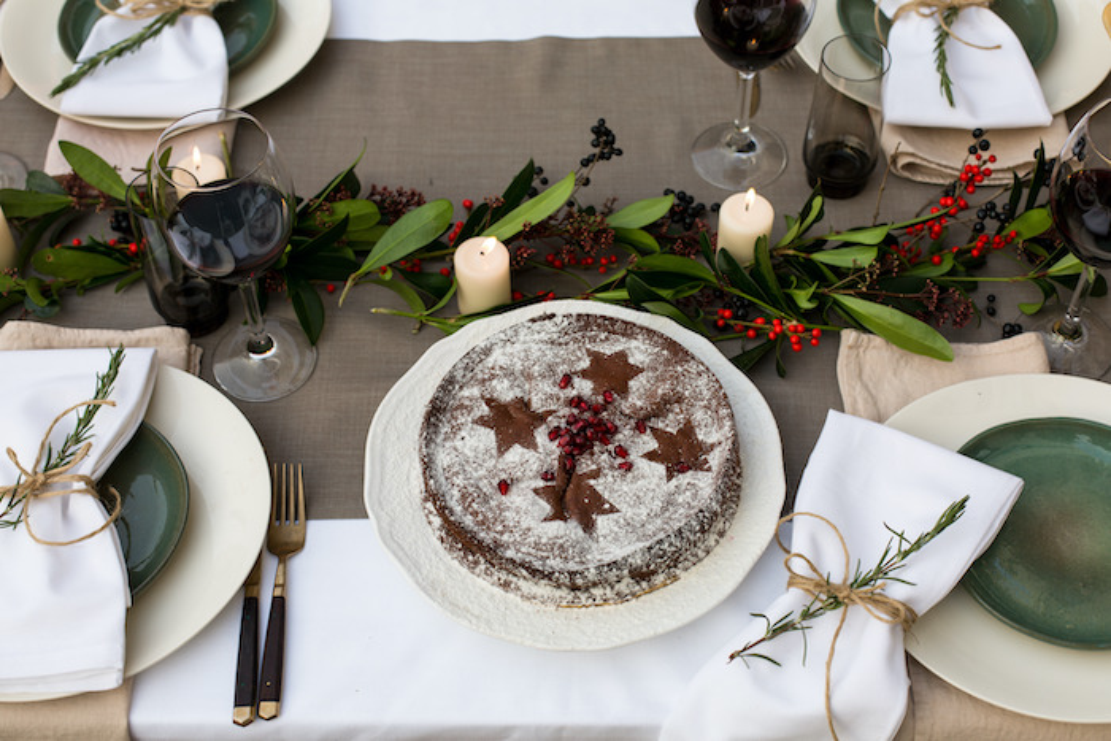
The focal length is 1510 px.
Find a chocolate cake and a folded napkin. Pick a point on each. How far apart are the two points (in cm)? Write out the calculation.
Chocolate cake: at (578, 460), depth ≈ 105.1 cm
Folded napkin: at (922, 375), depth ≈ 117.8 cm
Difference in the image plane ≈ 27.7 cm
Depth difference = 117.8 - 105.1 = 12.7 cm
Distance = √(difference in the image plane² + depth difference²) = √(27.7² + 12.7²) = 30.5 cm
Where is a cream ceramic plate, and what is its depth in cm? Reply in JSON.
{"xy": [545, 619], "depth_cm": 101.7}
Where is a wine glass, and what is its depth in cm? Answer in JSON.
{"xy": [232, 238], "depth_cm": 107.5}
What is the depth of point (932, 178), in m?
1.314
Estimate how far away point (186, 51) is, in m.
1.337
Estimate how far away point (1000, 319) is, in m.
1.223
